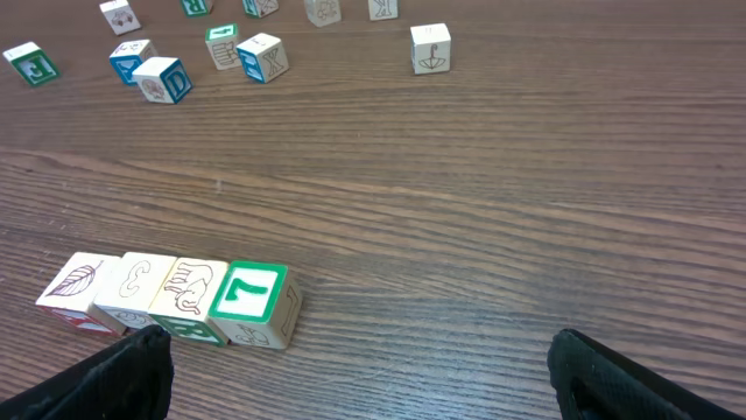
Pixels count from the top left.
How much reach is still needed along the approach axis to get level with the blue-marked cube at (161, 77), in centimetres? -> 26.8 centimetres
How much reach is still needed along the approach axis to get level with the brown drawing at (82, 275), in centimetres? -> 8.3 centimetres
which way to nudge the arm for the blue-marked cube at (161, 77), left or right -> left
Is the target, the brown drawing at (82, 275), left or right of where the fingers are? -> left
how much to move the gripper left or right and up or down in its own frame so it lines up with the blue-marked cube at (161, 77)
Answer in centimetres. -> 18.1 centimetres to the left, 3.9 centimetres up
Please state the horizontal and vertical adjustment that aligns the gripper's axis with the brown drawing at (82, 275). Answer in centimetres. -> 14.4 centimetres to the left, 3.8 centimetres down
